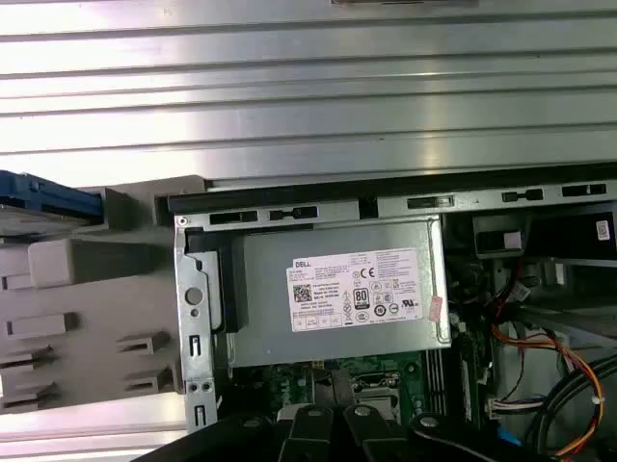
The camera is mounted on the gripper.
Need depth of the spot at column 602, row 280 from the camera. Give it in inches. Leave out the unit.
14.4
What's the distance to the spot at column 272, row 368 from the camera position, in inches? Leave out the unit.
14.0
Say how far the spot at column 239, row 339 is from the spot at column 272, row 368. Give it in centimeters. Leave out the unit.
15.1
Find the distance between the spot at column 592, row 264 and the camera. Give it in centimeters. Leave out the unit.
25.5
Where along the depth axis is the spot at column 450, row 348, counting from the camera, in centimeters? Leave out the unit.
35.3
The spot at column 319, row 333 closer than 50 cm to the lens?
yes
